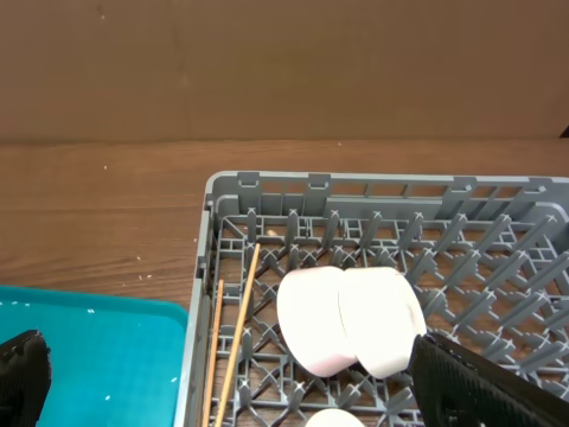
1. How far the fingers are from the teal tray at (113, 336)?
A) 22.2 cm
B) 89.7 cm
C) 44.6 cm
C
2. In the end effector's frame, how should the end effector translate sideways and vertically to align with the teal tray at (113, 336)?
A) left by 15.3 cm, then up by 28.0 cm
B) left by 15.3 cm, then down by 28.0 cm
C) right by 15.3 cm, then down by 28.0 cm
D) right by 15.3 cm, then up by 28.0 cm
B
